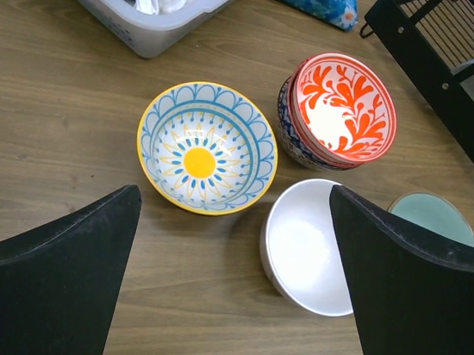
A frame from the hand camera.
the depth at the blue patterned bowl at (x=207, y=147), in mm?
331 mm.
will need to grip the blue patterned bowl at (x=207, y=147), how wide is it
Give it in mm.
122 mm.
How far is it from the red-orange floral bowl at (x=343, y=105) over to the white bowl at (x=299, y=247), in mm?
160 mm.
